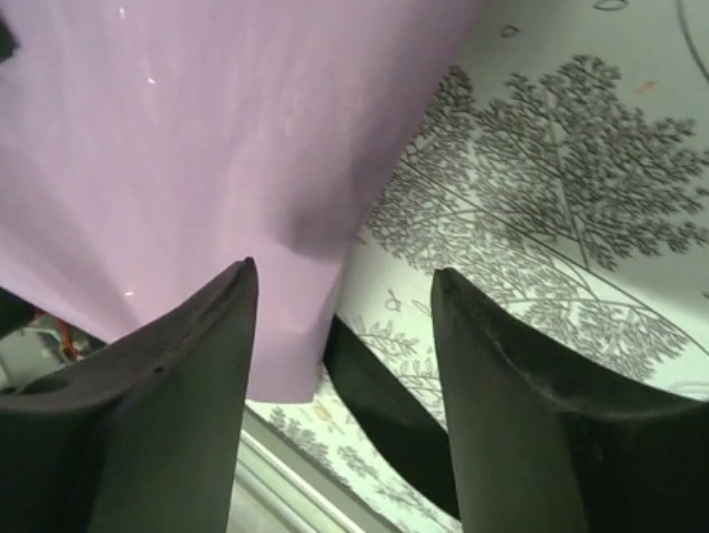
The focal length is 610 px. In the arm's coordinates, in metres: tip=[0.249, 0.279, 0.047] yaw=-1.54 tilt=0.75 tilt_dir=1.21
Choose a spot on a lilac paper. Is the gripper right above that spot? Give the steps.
Lilac paper: at (235, 9)
Going straight down, the gripper lands at: (420, 218)
Offset right in the picture ≈ -0.032 m
Offset up in the picture ≈ 0.059 m
Picture right, in the arm's axes = (cos(yaw), sin(yaw)) = (cos(-1.54), sin(-1.54)) = (0.031, -1.000)
Picture up, in the arm's axes = (-sin(yaw), cos(yaw)) = (1.000, 0.031)
Move = offset right × picture right + offset up × picture up = -0.032 × (0.031, -1.000) + 0.059 × (1.000, 0.031) = (0.058, 0.034) m
Target = tip + move = (0.249, 0.279) + (0.058, 0.034) = (0.307, 0.313) m
Length of the move = √(0.058² + 0.034²) = 0.067 m
Lined up (within 0.02 m)? 0.067 ≥ 0.02, so no
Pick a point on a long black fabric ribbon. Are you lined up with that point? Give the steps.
Long black fabric ribbon: at (399, 426)
Going straight down, the gripper lands at: (420, 218)
Offset right in the picture ≈ -0.002 m
Offset up in the picture ≈ -0.099 m
Picture right, in the arm's axes = (cos(yaw), sin(yaw)) = (cos(-1.54), sin(-1.54)) = (0.031, -1.000)
Picture up, in the arm's axes = (-sin(yaw), cos(yaw)) = (1.000, 0.031)
Move = offset right × picture right + offset up × picture up = -0.002 × (0.031, -1.000) + (-0.099) × (1.000, 0.031) = (-0.099, -0.001) m
Target = tip + move = (0.249, 0.279) + (-0.099, -0.001) = (0.150, 0.278) m
Length of the move = √((-0.099)² + (-0.001)²) = 0.099 m
Lined up (within 0.02 m)? 0.099 ≥ 0.02, so no
